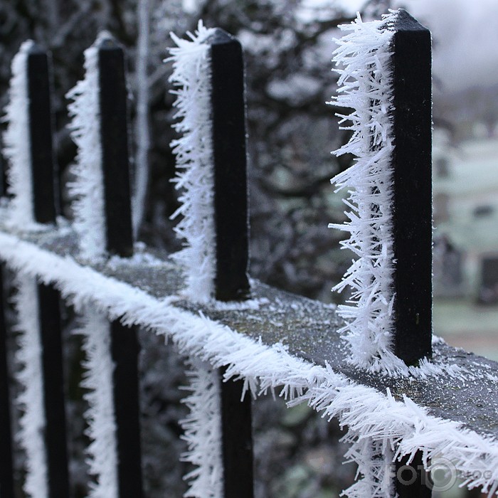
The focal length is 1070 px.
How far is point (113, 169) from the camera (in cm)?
66.3
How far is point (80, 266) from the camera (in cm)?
66.0
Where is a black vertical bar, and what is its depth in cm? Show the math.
Pixel: (48, 294)
Opposite edges: (34, 45), (59, 493)
Apparent span = sqrt((59 - 34)**2 + (493 - 45)**2) = 449 px
True span ~ 32.7 cm
Distance from the camera = focal length * true span / apparent span = 1070 * 32.7 / 449 = 77.9 cm
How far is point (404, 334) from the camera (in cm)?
43.1
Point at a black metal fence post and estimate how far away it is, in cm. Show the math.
Pixel: (412, 215)
Opposite edges: (402, 8), (412, 496)
Apparent span = sqrt((412 - 402)**2 + (496 - 8)**2) = 488 px
True span ~ 19.2 cm
Distance from the camera = focal length * true span / apparent span = 1070 * 19.2 / 488 = 42.1 cm
